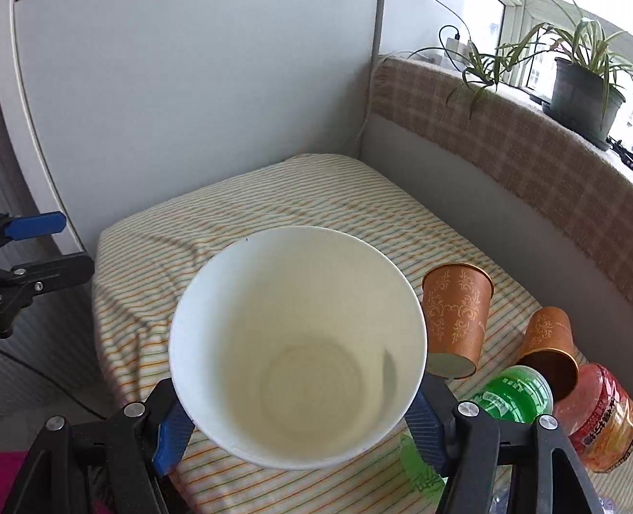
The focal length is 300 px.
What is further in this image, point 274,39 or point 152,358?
point 274,39

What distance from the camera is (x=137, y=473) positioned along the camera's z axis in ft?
0.146

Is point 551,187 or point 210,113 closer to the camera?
point 551,187

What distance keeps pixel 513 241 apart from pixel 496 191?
8.4 cm

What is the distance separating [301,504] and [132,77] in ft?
1.709

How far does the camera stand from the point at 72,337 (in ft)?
1.788

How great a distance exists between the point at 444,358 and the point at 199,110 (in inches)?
18.41

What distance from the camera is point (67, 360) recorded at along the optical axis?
1.840ft

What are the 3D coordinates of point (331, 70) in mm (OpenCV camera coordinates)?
(33, -355, 488)

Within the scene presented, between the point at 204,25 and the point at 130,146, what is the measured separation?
0.218 meters

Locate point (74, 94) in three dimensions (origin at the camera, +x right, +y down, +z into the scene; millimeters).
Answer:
(-330, -234, 263)

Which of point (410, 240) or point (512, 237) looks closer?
point (410, 240)

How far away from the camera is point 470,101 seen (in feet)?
1.261

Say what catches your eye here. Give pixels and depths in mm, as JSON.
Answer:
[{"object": "white cup", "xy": [297, 347], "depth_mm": 107}]

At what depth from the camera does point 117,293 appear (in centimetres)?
26.8

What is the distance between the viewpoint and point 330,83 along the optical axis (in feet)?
1.662

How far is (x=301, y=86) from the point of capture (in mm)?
480

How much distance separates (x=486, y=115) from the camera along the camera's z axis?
374mm
